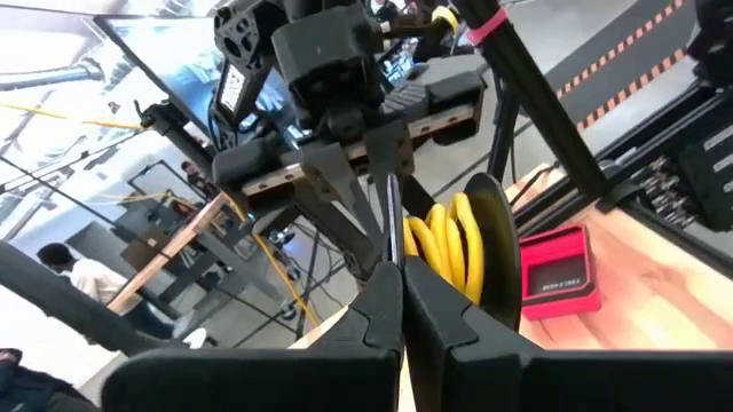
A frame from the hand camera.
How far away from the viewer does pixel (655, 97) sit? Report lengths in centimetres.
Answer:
175.0 cm or so.
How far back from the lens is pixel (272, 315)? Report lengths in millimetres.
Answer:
Estimated at 3058 mm.
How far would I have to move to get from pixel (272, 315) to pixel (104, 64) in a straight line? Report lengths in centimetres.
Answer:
Looks like 314.1 cm.
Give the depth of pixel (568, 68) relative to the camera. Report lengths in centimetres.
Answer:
Estimated at 255.8 cm.
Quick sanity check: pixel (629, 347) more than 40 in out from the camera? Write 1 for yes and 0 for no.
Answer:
0
